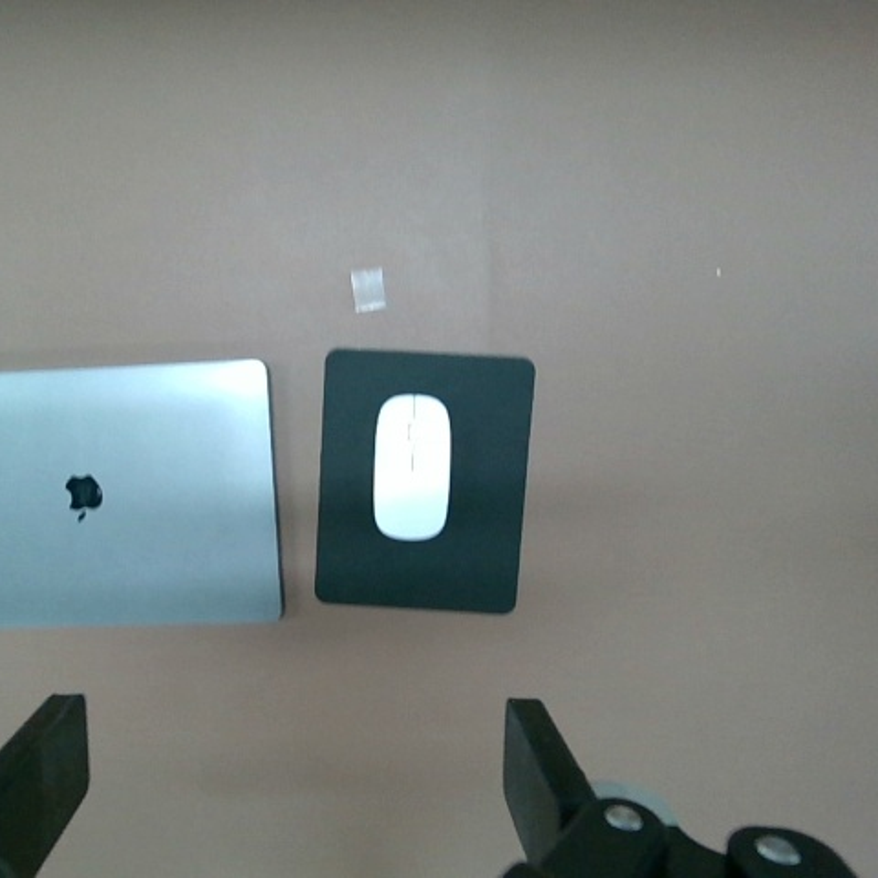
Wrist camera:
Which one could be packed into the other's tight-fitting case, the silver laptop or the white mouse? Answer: the white mouse
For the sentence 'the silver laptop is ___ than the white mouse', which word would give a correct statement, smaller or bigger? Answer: bigger
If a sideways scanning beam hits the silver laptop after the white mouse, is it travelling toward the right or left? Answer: left
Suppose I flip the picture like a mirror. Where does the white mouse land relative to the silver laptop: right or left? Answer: left
